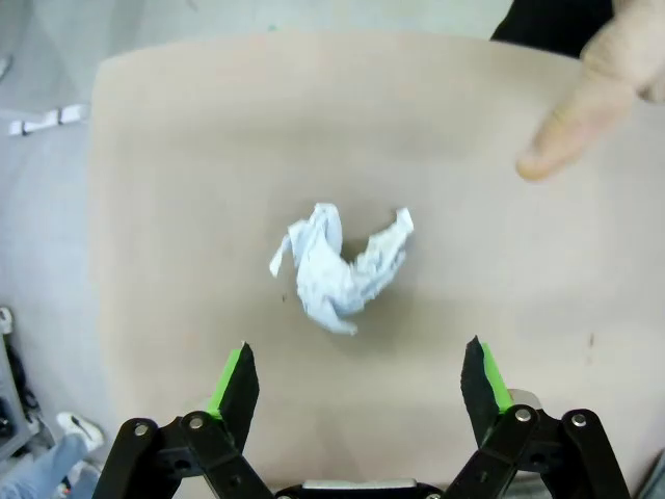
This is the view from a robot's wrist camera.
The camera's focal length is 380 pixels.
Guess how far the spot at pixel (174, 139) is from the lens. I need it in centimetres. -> Looks like 19.2 cm.
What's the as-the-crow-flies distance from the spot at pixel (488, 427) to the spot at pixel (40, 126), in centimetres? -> Approximately 164.6 cm.
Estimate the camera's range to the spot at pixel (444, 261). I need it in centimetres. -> Roughly 19.4 cm from the viewpoint.
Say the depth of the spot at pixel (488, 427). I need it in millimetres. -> About 101 mm.
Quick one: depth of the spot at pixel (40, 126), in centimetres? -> Close to 107.3 cm.
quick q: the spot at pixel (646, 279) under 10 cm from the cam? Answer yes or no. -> No
